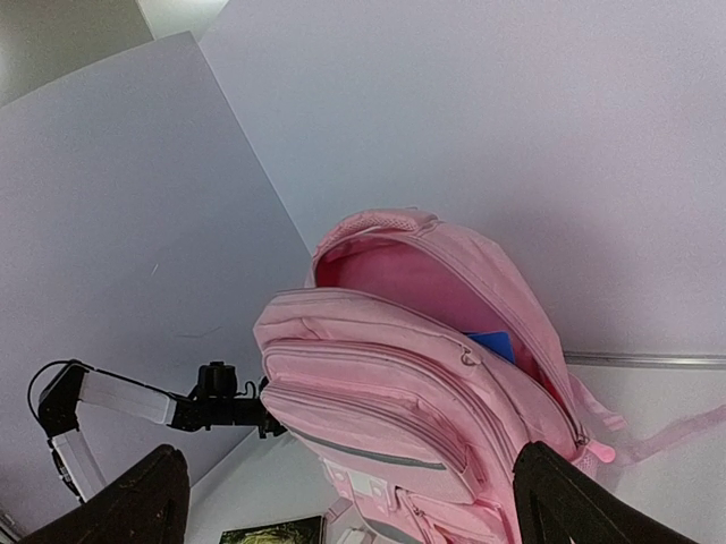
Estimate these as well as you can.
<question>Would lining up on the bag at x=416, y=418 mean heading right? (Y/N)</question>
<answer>Y</answer>
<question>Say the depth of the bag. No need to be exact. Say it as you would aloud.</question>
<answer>Twenty-five centimetres</answer>
